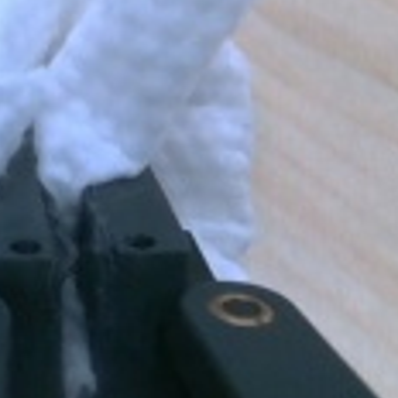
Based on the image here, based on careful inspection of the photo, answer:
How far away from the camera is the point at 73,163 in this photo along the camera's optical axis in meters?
0.08

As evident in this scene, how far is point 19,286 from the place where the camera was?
0.207 ft

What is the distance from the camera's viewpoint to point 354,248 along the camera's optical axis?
0.12m

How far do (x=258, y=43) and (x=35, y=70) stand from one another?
0.07m

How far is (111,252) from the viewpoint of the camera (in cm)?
6.5

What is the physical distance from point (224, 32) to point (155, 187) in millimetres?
16

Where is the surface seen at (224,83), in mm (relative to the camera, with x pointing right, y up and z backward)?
(3, 13, -89)

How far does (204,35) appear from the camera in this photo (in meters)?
0.07

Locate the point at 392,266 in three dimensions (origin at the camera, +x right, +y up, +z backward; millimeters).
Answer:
(27, -10, -122)

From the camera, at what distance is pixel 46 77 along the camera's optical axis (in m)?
0.08

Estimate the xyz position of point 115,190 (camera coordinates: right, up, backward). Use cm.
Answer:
(-0.8, 0.1, -7.5)

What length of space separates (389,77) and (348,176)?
20 mm

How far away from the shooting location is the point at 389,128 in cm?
13.1

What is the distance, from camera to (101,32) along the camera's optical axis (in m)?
0.07

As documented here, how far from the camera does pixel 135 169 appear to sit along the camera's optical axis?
0.258ft

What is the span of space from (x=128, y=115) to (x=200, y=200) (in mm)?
20
